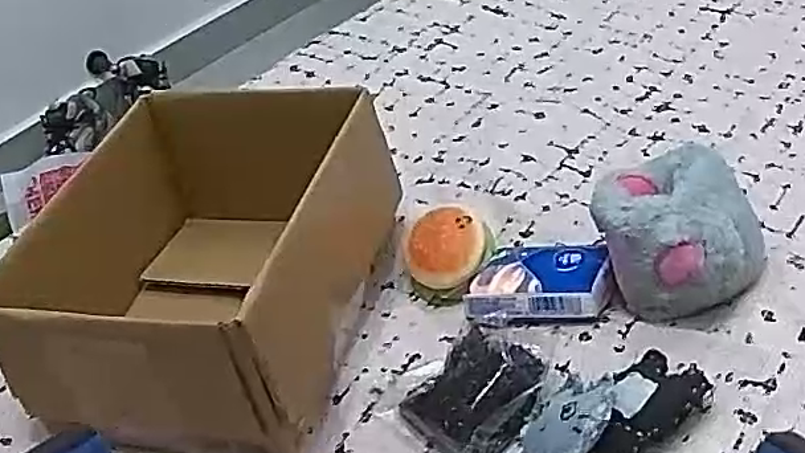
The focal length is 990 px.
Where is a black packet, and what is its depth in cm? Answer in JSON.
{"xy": [474, 396], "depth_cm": 45.3}
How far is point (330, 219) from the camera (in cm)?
49.4
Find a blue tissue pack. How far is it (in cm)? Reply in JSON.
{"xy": [539, 281], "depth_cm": 50.3}
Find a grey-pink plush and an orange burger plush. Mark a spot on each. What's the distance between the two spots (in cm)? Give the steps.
Grey-pink plush: pixel (675, 231), depth ≈ 44.4 cm
Orange burger plush: pixel (449, 245), depth ≈ 54.9 cm
Offset across the image ≈ 10.2 cm
Depth offset = 54.9 - 44.4 = 10.5 cm
Total distance = √(offset across the image² + depth offset²) = √(10.2² + 10.5²) = 14.6 cm
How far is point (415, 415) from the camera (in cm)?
47.7
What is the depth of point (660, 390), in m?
0.42
